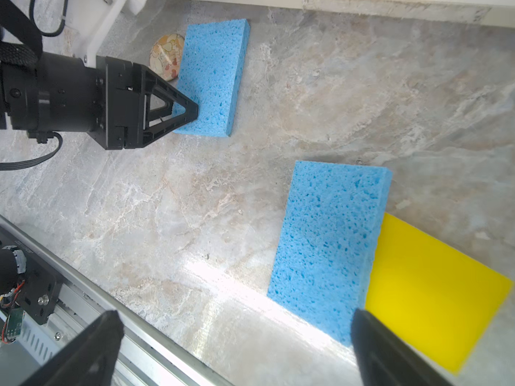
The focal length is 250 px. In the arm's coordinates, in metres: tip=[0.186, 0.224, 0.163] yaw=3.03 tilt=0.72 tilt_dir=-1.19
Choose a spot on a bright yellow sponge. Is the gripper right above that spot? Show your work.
Bright yellow sponge: pixel (435, 291)
Where the gripper would land: (290, 269)
Gap right in the image ≈ 0.101 m
Gap up in the image ≈ -0.007 m
Image right, in the arm's axes = (cos(yaw), sin(yaw)) = (cos(3.03), sin(3.03)) = (-0.994, 0.111)
Image up, in the arm's axes = (-sin(yaw), cos(yaw)) = (-0.111, -0.994)
Move = gap right · image right + gap up · image up = 0.101 · (-0.994, 0.111) + (-0.007) · (-0.111, -0.994) = (-0.100, 0.018) m
Goal = tip + move = (0.186, 0.224) + (-0.100, 0.018) = (0.086, 0.242) m
Length of the move = √((-0.100)² + 0.018²) = 0.102 m
Lined up (within 0.02 m)? 0.102 ≥ 0.02, so no
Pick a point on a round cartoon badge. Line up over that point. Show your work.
Round cartoon badge: pixel (165, 53)
Where the gripper would land: (290, 269)
Gap right in the image ≈ -0.149 m
Gap up in the image ≈ 0.238 m
Image right, in the arm's axes = (cos(yaw), sin(yaw)) = (cos(3.03), sin(3.03)) = (-0.994, 0.111)
Image up, in the arm's axes = (-sin(yaw), cos(yaw)) = (-0.111, -0.994)
Move = gap right · image right + gap up · image up = -0.149 · (-0.994, 0.111) + 0.238 · (-0.111, -0.994) = (0.122, -0.253) m
Goal = tip + move = (0.186, 0.224) + (0.122, -0.253) = (0.308, -0.029) m
Length of the move = √(0.122² + (-0.253)²) = 0.281 m
Lined up already (within 0.02 m)? 0.281 ≥ 0.02, so no
